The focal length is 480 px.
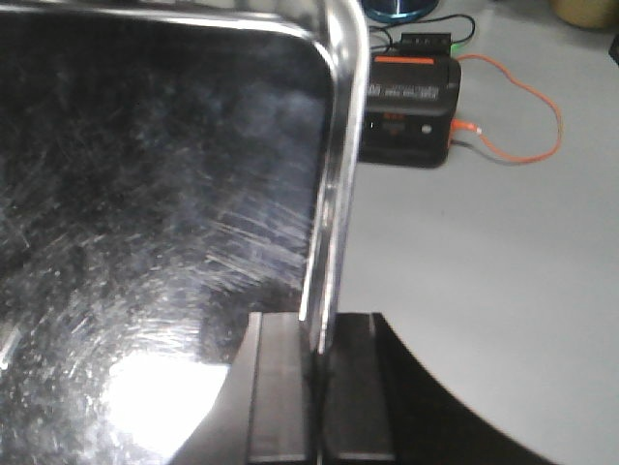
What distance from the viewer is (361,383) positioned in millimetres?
86

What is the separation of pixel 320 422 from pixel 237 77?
0.107m

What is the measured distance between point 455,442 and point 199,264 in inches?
3.62

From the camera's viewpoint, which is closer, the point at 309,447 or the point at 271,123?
the point at 309,447

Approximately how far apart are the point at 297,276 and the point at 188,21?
0.104 m

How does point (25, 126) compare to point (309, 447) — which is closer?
point (309, 447)

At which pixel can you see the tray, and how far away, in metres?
(164, 194), 0.145 metres

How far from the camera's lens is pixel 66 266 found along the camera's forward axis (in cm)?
14.6

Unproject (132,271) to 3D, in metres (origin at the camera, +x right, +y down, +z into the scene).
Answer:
(-0.053, 0.016, 0.143)

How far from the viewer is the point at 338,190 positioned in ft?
0.387

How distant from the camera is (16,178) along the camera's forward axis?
163mm

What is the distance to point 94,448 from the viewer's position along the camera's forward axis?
0.141 metres

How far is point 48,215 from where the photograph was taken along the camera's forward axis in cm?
14.9

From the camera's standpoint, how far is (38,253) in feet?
0.493

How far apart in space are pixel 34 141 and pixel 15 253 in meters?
0.039

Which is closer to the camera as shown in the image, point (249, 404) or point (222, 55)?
point (249, 404)

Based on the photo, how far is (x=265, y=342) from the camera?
0.323ft

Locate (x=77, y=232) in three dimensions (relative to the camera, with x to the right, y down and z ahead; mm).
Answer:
(-71, 5, 146)
